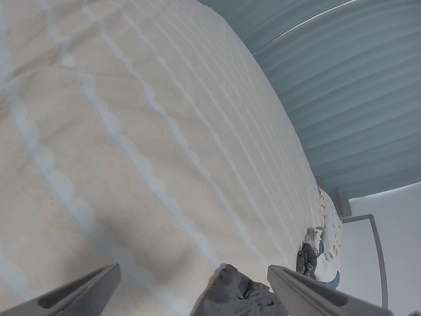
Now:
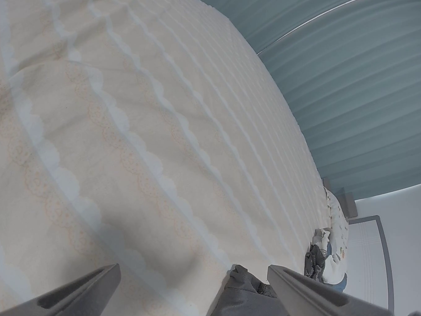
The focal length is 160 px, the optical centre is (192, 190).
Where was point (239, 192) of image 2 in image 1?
[229, 193]
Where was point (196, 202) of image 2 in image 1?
[185, 203]
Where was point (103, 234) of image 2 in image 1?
[96, 233]
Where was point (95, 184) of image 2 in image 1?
[88, 186]
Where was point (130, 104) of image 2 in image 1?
[122, 108]
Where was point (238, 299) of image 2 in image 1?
[226, 296]
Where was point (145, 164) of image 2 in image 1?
[135, 166]
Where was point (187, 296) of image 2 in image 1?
[176, 292]
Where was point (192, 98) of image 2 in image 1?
[183, 100]
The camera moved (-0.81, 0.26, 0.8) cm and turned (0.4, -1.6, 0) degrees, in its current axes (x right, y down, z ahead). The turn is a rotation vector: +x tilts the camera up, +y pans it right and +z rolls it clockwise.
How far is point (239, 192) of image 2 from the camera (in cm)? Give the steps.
Same point in image 1: (229, 193)
Lens distortion: small
Without the rotation = (229, 193) rotated by (-0.4, 1.6, 0) degrees = (234, 194)
Shift in x = 234 − 239 = -5 px, too small to triangulate
Depth by eye ≈ 25.3 cm
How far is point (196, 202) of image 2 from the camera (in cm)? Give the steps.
Same point in image 1: (185, 203)
Lens distortion: small
Without the rotation = (185, 203) rotated by (-0.4, 1.6, 0) degrees = (189, 204)
Shift in x = 189 − 196 = -7 px, too small to triangulate
Depth by eye ≈ 19.0 cm
